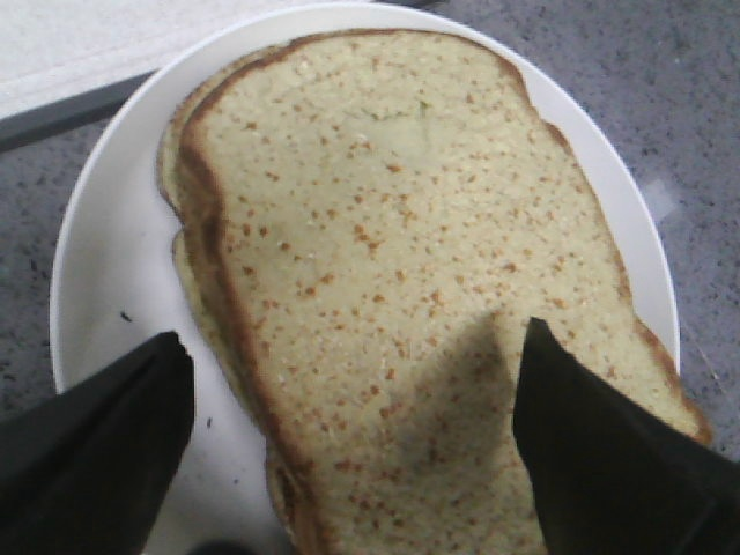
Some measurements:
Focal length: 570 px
[INFO] point (574, 123) camera range: 19.2 centimeters
[INFO] point (324, 43) camera range: 13.5 centimeters
[INFO] point (1, 100) camera range: 14.3 centimeters
[INFO] point (649, 341) camera range: 15.1 centimeters
[INFO] point (541, 58) camera range: 21.8 centimeters
[INFO] point (701, 278) camera range: 21.9 centimeters
